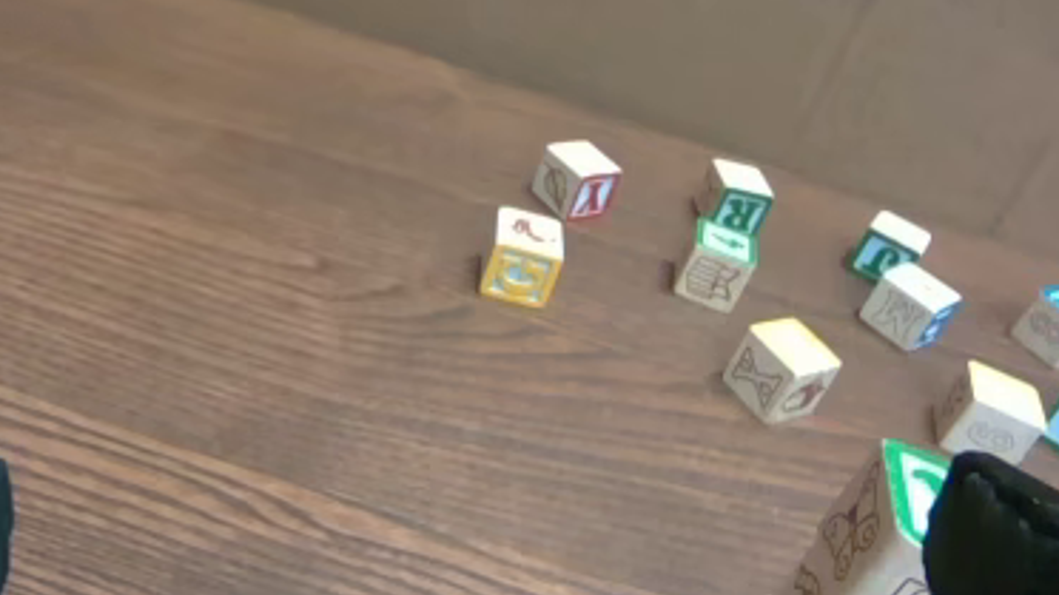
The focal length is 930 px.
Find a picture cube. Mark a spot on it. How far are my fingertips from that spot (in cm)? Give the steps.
Where the fingertips would meet: at (424, 505), depth ≈ 9.5 cm
Picture cube: at (522, 271), depth ≈ 40.6 cm
Ahead = object depth - fingertip depth = 40.6 - 9.5 = 31.1 cm
Right of the fingertips ≈ 4.0 cm
Down from the fingertips ≈ 0.7 cm
Total distance = sqrt(ahead^2 + right^2 + down^2) = sqrt(31.1^2 + 4.0^2 + 0.7^2) = 31.4 cm
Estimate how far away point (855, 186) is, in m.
0.624
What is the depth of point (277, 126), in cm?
49.5
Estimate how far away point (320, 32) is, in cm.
61.5
